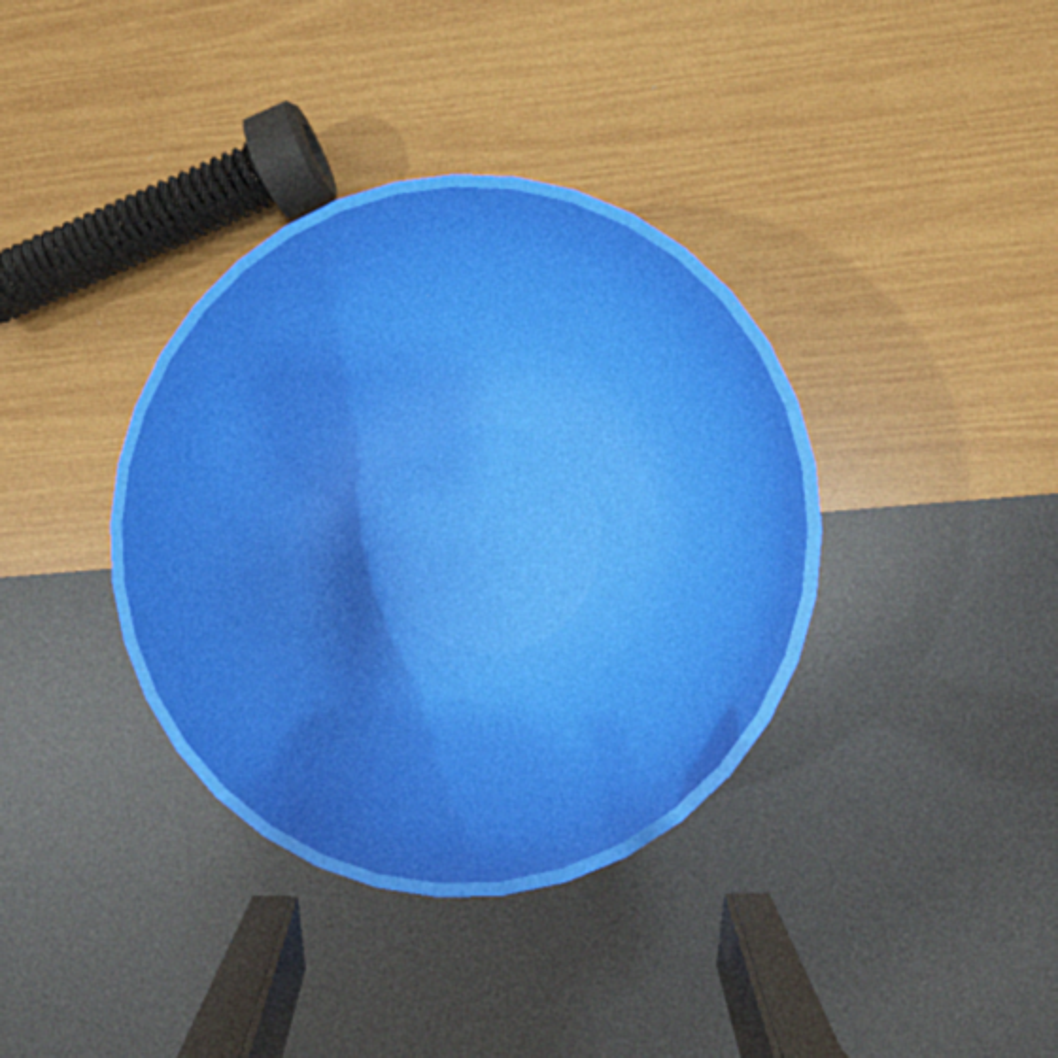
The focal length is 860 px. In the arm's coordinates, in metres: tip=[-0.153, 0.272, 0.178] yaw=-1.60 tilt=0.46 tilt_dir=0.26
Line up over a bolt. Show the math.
Bolt: at (172, 212)
Where the gripper would land: (564, 785)
Gap right in the image ≈ -0.117 m
Gap up in the image ≈ 0.165 m
Image right, in the arm's axes = (cos(yaw), sin(yaw)) = (cos(-1.60), sin(-1.60)) = (-0.029, -1.000)
Image up, in the arm's axes = (-sin(yaw), cos(yaw)) = (1.000, -0.029)
Move = gap right · image right + gap up · image up = -0.117 · (-0.029, -1.000) + 0.165 · (1.000, -0.029) = (0.168, 0.112) m
Goal = tip + move = (-0.153, 0.272) + (0.168, 0.112) = (0.015, 0.384) m
Distance to move = √(0.168² + 0.112²) = 0.202 m
Lined up before the move (within 0.02 m)? 0.202 ≥ 0.02, so no
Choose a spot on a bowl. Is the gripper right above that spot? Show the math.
Bowl: at (465, 535)
Where the gripper would land: (564, 785)
Gap right in the image ≈ -0.031 m
Gap up in the image ≈ 0.068 m
Image right, in the arm's axes = (cos(yaw), sin(yaw)) = (cos(-1.60), sin(-1.60)) = (-0.029, -1.000)
Image up, in the arm's axes = (-sin(yaw), cos(yaw)) = (1.000, -0.029)
Move = gap right · image right + gap up · image up = -0.031 · (-0.029, -1.000) + 0.068 · (1.000, -0.029) = (0.069, 0.029) m
Goal = tip + move = (-0.153, 0.272) + (0.069, 0.029) = (-0.084, 0.301) m
Distance to move = √(0.069² + 0.029²) = 0.075 m
Lined up (within 0.02 m)? 0.075 ≥ 0.02, so no
